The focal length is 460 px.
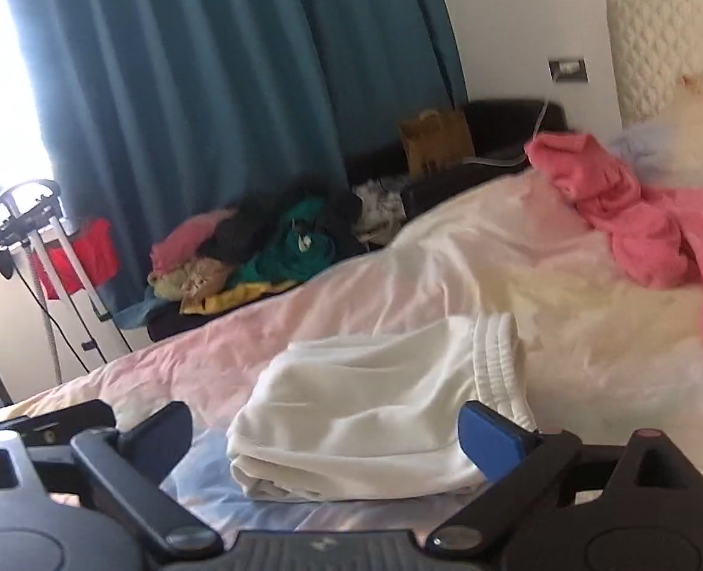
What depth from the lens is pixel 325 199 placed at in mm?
1564

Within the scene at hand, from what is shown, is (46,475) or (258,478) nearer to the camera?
(46,475)

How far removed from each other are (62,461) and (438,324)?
47.1 centimetres

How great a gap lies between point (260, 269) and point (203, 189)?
567 millimetres

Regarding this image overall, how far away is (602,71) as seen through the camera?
1.21 m

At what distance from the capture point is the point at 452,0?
171.0 cm

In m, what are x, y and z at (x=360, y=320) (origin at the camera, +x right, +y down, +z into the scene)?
(0.015, 0.057, 0.738)

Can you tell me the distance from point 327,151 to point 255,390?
1.44m

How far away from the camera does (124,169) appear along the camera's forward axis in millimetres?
1565

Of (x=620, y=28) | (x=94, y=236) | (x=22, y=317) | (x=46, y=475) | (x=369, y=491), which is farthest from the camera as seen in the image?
(x=22, y=317)

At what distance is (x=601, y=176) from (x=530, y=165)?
0.46m

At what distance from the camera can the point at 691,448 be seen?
0.36 meters

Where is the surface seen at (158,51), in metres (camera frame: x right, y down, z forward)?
(-0.719, -0.902, 1.461)

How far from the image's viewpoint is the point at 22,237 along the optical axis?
3.473 feet

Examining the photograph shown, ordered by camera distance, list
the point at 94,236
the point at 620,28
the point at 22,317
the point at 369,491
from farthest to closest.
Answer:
1. the point at 22,317
2. the point at 94,236
3. the point at 620,28
4. the point at 369,491

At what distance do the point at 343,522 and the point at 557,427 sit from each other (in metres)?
0.26

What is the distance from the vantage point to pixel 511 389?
39.5 centimetres

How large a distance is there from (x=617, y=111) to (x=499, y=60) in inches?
24.31

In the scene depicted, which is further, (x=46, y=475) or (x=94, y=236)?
(x=94, y=236)

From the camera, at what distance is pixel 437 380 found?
1.520ft

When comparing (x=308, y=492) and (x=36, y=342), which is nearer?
(x=308, y=492)

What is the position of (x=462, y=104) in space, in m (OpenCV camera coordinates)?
(0.528, -0.852, 1.987)

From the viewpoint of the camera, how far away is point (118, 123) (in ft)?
4.94
